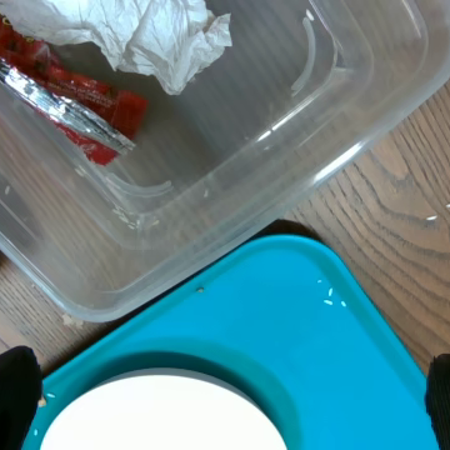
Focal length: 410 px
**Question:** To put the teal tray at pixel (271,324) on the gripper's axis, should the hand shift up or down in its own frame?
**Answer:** You'd move down.

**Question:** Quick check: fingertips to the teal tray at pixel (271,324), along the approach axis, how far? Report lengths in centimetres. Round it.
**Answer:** Looks like 16 centimetres.

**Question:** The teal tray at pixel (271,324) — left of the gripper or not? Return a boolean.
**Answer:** False

